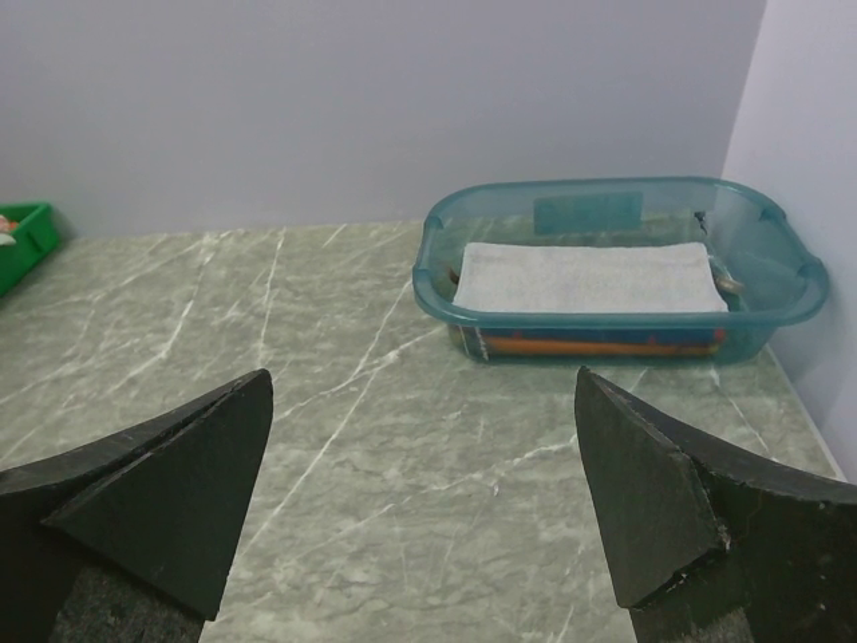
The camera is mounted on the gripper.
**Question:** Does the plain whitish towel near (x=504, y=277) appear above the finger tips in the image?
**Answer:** yes

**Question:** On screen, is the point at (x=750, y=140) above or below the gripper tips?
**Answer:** above

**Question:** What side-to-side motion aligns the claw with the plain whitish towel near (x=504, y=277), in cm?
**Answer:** 7.2 to the right

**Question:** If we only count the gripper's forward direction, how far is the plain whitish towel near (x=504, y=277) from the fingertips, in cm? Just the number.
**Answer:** 31.1

